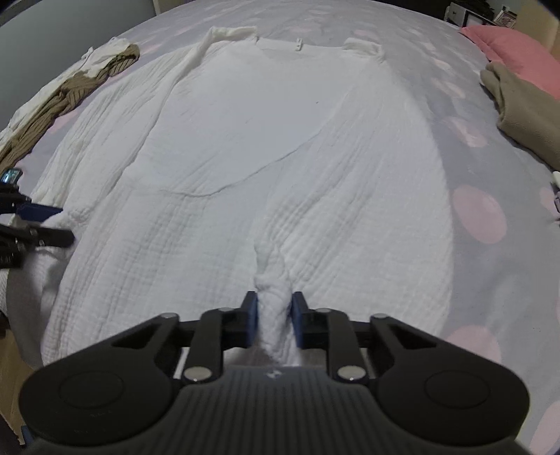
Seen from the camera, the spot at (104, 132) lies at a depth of 26.9 cm.
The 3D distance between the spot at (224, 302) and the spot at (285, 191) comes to 9.7 cm.
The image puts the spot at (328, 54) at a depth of 36.5 cm.
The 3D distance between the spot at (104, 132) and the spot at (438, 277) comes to 40.1 cm.
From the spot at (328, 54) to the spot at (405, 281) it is 39.7 cm.
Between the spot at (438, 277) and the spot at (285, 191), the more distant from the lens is the spot at (285, 191).
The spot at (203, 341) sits 7.1 cm from the camera.
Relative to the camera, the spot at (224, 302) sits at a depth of 16.3 cm.
